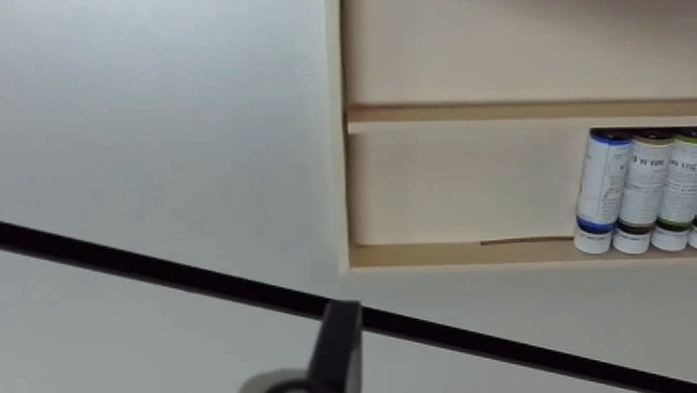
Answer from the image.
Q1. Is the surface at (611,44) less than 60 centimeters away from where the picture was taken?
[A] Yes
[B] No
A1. A

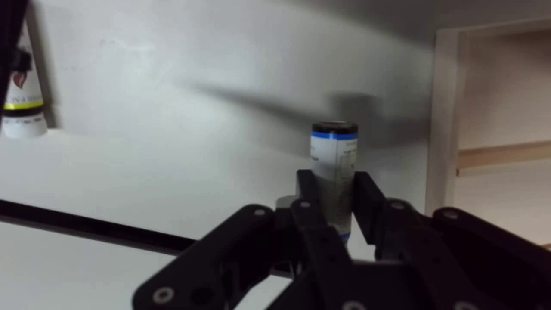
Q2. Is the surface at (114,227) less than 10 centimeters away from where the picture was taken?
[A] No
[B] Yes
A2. A

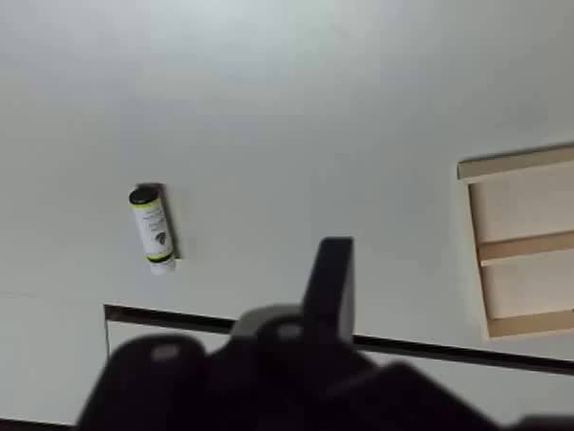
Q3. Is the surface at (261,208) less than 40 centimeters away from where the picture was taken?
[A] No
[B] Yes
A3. A

